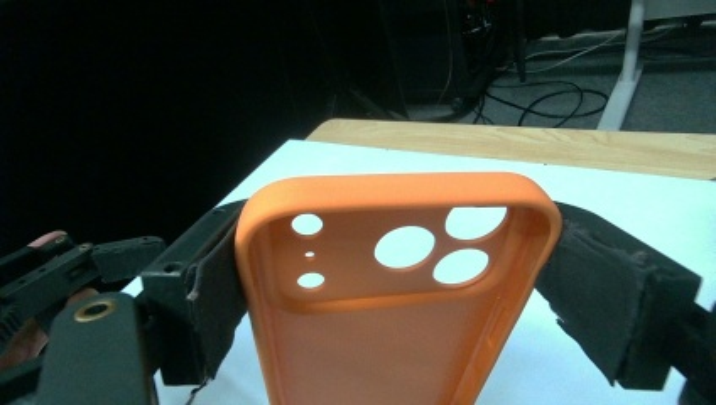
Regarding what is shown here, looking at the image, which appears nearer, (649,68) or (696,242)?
(696,242)

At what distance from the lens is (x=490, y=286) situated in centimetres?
9.3

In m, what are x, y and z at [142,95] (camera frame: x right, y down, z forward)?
(-0.560, -0.277, 0.951)

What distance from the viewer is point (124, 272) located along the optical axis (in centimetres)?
22.3

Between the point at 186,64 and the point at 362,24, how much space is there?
0.674m

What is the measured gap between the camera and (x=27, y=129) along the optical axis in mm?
762

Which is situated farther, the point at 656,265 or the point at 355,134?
the point at 355,134

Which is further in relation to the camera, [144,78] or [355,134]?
[144,78]

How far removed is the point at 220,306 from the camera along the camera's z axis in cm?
7.4

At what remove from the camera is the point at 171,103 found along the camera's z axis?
3.360 ft

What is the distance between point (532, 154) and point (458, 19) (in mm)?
1206

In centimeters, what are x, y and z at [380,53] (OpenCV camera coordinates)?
(9.1, -57.6, 142.2)

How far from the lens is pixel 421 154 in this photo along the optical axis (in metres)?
0.468

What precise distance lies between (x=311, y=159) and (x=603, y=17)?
1.919m

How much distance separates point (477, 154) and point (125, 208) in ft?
2.946

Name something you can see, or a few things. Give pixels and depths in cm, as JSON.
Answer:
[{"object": "case", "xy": [380, 338], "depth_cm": 10.1}]

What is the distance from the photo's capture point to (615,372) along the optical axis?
0.232ft

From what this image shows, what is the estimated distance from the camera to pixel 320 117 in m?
1.568
